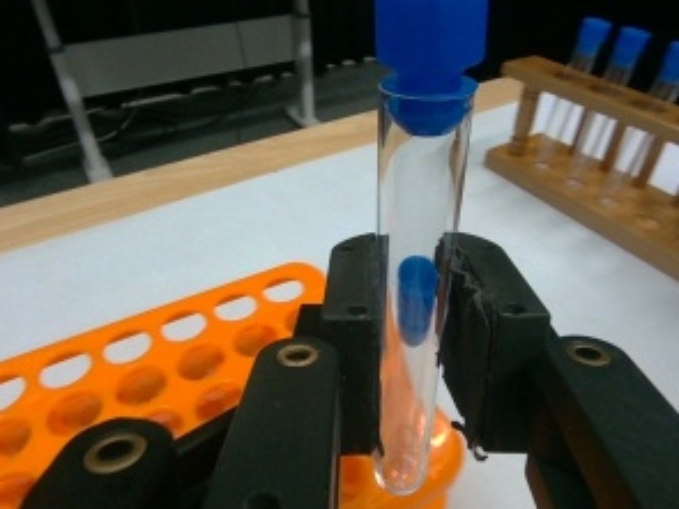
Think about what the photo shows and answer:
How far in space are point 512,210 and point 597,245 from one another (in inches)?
2.48

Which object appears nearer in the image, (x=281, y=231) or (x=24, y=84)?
(x=281, y=231)

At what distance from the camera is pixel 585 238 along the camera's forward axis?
0.334 m

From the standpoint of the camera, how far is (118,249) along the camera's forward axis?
32.8 centimetres

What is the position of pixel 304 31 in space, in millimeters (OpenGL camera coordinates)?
(-115, 756, -1708)

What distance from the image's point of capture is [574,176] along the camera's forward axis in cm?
36.8

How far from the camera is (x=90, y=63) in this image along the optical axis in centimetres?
148.9

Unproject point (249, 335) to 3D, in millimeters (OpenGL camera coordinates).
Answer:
(-37, -33, -208)

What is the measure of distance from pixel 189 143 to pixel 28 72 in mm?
599

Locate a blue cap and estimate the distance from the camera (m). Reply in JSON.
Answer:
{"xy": [431, 33], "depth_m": 0.055}

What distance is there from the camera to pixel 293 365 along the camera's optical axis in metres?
0.070

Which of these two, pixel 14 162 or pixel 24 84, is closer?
pixel 14 162

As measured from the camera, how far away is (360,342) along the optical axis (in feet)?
0.255

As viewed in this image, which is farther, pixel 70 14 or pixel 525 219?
pixel 70 14

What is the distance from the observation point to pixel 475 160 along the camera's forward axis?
0.420 meters

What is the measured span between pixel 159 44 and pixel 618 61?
1531mm

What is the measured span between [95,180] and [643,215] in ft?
5.257

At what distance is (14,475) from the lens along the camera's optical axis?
161 mm
